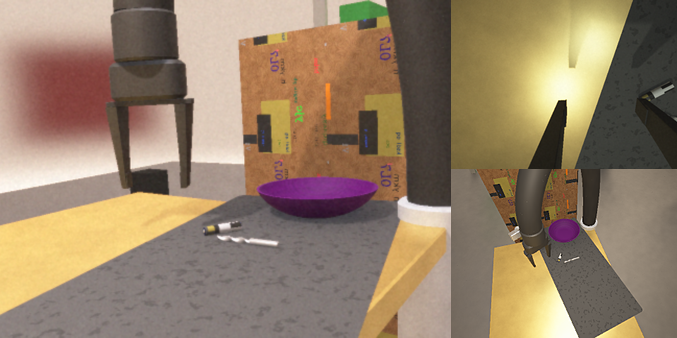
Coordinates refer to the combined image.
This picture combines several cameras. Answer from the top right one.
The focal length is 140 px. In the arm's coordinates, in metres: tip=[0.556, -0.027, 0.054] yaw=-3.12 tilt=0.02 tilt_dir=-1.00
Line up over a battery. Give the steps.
Battery: pixel (657, 91)
Spot straight below the gripper: (594, 83)
Gap right in the image ≈ 0.081 m
Gap up in the image ≈ -0.009 m
Image right, in the arm's axes = (cos(yaw), sin(yaw)) = (cos(-3.12), sin(-3.12)) = (-1.000, -0.022)
Image up, in the arm's axes = (-sin(yaw), cos(yaw)) = (0.022, -1.000)
Move = gap right × image right + gap up × image up = 0.081 × (-1.000, -0.022) + (-0.009) × (0.022, -1.000) = (-0.081, 0.007) m
Goal = tip + move = (0.556, -0.027) + (-0.081, 0.007) = (0.475, -0.020) m
Distance to move = √((-0.081)² + 0.007²) = 0.081 m
Lined up already (within 0.02 m)? 0.081 ≥ 0.02, so no
